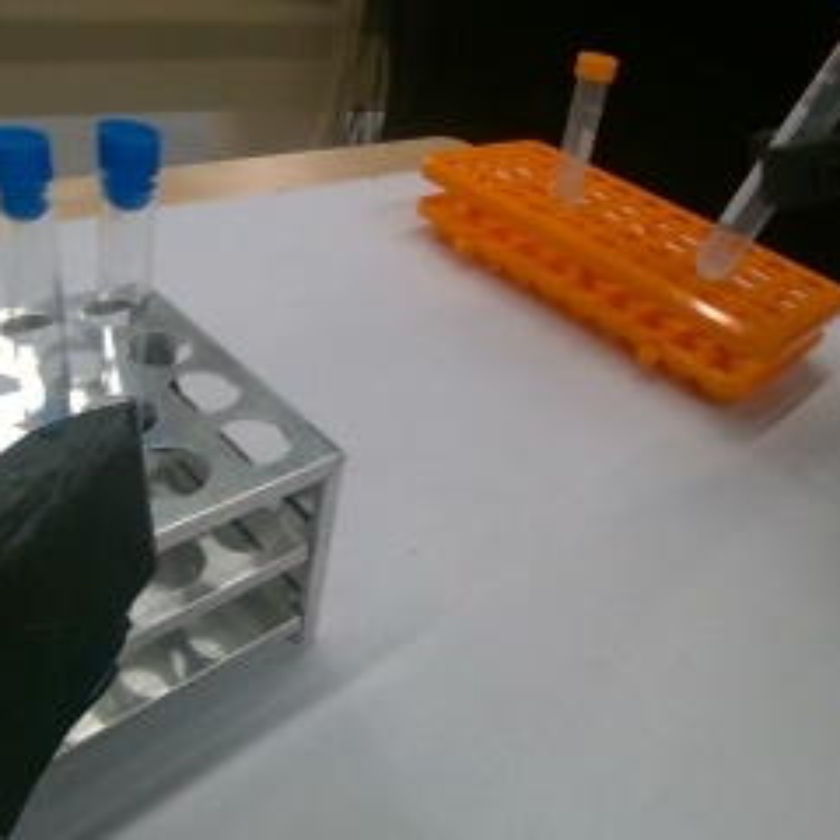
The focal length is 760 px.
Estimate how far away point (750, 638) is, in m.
0.274
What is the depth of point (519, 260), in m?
0.450
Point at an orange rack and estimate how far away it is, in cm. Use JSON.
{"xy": [596, 253], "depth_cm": 41.2}
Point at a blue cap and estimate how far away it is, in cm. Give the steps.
Location: (15, 145)
Opposite edges: (15, 127), (15, 218)
Apparent size = 218 - 127 = 91 px
Physical size ≈ 2.2 cm
Depth = focal length × physical size / apparent size = 760 × 2.2 / 91 = 18.4 cm
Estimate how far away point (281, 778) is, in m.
0.200
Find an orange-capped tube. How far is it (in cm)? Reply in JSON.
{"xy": [593, 61], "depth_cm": 40.7}
